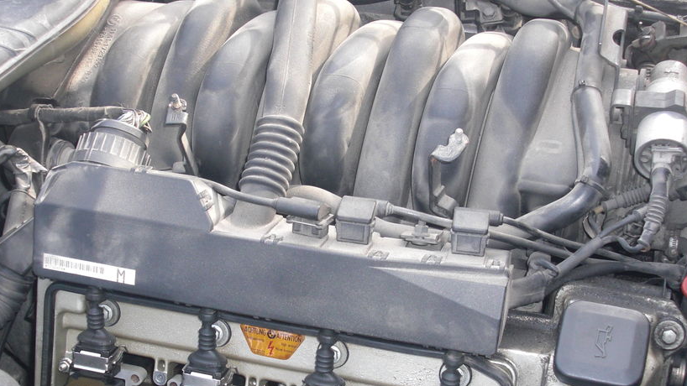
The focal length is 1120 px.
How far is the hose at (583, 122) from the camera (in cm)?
93.6
